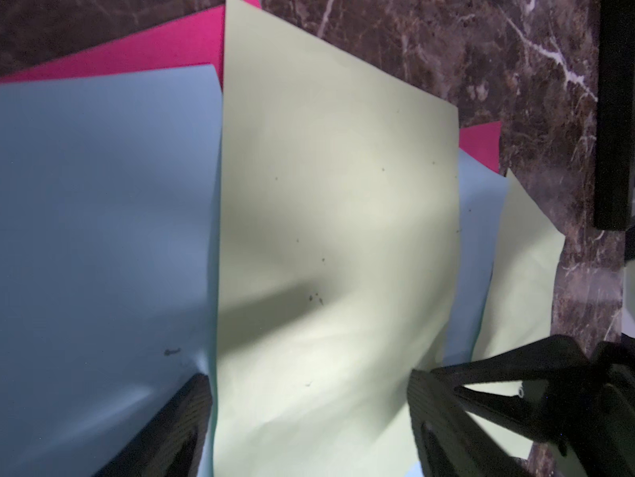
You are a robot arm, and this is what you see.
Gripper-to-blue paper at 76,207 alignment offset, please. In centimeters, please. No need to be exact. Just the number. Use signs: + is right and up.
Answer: (-7, 6)
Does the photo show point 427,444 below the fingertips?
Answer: yes
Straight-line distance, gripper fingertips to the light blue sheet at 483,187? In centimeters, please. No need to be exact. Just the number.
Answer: 18
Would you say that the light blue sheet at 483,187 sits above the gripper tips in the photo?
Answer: yes
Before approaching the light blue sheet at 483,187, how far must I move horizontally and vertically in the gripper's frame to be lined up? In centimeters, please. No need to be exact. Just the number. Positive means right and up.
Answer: (13, 3)
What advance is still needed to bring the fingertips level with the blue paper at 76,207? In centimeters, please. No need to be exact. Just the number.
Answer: 1
